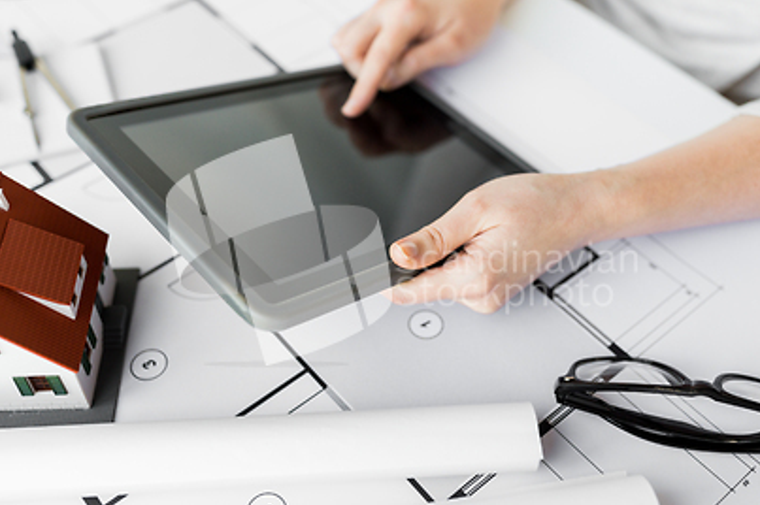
Q1. Longest visible extent of the tablet computer seen at (291,181)? A rough figure will do.
A1. 22 cm

Q2. How long is the tablet screen seen at (327,146)? A rough figure will do.
A2. 23 cm

Q3. I'd like the distance from the camera to the tablet screen seen at (327,146). A rough figure will do.
A3. 56 cm

